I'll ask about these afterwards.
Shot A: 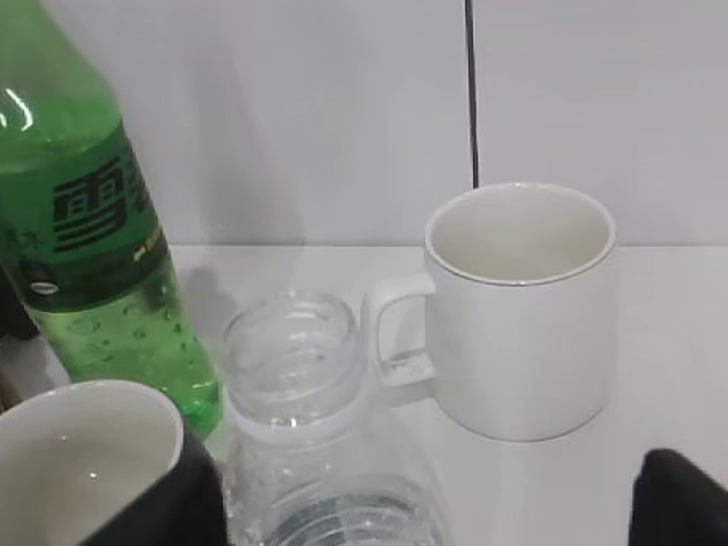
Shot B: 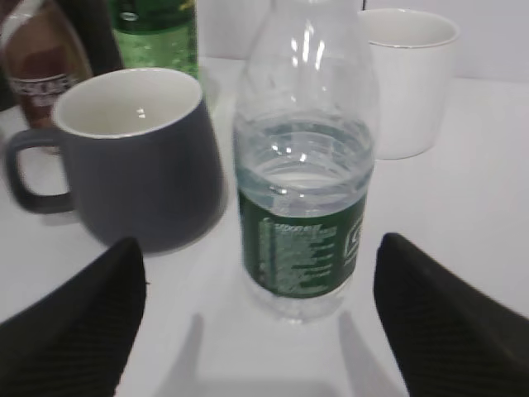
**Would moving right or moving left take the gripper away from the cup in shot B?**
right

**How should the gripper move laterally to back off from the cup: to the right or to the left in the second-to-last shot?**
left

